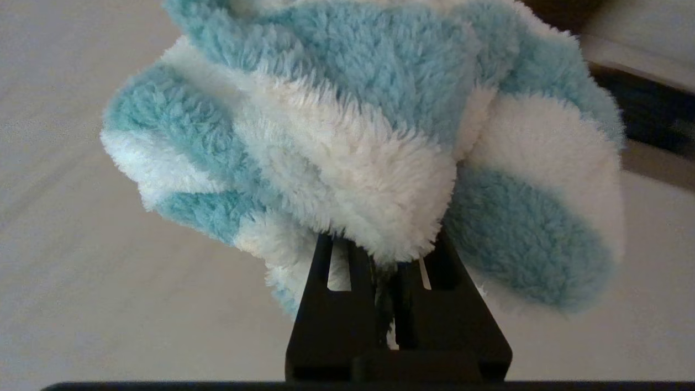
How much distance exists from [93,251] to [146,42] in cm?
20.6

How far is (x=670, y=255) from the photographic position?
28.0cm

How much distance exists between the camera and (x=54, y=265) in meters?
0.228

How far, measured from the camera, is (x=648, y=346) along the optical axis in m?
0.245

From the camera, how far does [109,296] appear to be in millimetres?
224

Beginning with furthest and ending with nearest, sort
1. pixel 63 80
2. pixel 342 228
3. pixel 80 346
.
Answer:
pixel 63 80
pixel 80 346
pixel 342 228

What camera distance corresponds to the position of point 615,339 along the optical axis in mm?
246

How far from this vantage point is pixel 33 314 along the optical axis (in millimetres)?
213

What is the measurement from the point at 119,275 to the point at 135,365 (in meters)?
0.057

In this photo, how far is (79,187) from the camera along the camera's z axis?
0.255 metres

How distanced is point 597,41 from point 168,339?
1.610ft

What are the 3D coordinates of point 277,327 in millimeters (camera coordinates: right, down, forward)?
(-45, 86, 231)

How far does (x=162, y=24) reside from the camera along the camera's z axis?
34.6cm

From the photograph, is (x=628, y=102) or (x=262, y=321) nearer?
(x=262, y=321)

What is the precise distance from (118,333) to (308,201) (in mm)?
191

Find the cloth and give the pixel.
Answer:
(370, 140)

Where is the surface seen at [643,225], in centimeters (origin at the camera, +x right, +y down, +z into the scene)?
(24.7, 2.5, 29.1)

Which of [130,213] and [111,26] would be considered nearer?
[130,213]
